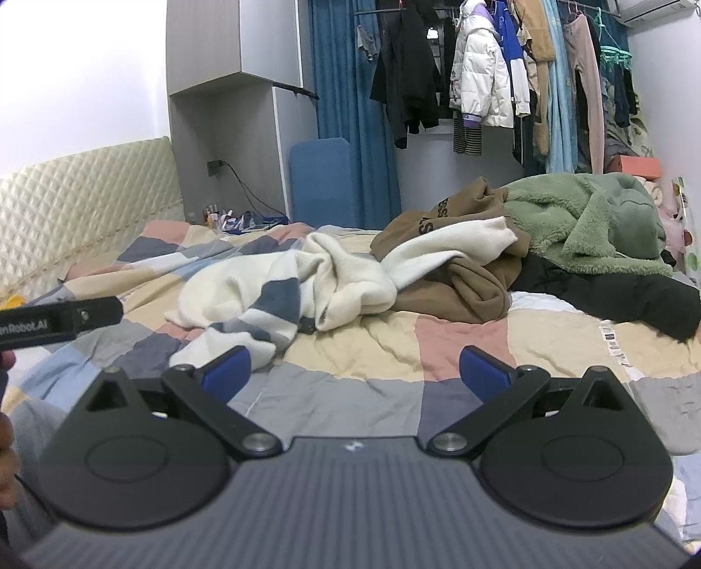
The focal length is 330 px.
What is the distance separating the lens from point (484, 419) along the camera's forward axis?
0.063 metres

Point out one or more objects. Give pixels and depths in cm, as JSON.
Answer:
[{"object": "green fleece garment", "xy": [583, 219], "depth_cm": 70.4}, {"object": "patchwork quilt", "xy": [386, 350], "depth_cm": 59.9}, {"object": "black garment", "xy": [614, 298], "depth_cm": 55.1}, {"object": "brown hoodie", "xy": [456, 280], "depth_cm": 68.0}]

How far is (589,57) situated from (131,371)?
2450 millimetres

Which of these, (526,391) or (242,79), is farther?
(242,79)

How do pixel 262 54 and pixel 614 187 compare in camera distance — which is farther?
pixel 262 54

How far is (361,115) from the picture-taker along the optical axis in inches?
99.63

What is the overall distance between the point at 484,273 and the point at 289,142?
5.839ft

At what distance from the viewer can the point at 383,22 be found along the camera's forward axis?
2114 millimetres

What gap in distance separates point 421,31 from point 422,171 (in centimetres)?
142.5

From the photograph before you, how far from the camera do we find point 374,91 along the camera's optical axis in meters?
2.110

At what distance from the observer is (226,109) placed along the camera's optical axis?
5.950 feet

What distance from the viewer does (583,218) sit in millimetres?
709

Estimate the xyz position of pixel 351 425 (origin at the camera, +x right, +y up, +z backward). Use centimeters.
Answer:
(-0.8, -21.8, -42.5)

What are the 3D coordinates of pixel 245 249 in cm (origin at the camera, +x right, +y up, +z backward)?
(-38.4, 7.7, -107.2)

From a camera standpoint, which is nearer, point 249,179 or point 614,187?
point 614,187

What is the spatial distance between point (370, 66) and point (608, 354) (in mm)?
2670

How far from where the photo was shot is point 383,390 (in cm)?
48.7

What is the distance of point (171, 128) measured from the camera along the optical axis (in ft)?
4.956
